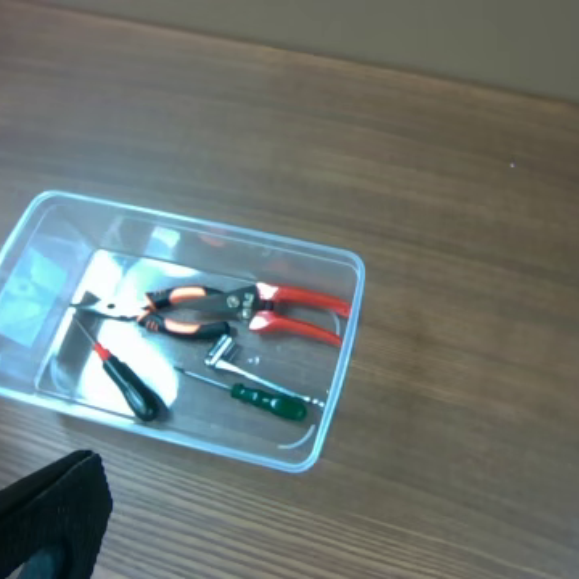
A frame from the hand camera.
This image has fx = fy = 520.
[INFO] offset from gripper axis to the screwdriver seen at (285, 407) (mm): 71 to the left, then 229 down
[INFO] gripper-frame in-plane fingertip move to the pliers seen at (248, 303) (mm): 112 to the left, then 155 down
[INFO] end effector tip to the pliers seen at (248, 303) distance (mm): 431
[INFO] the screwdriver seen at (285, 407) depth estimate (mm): 481
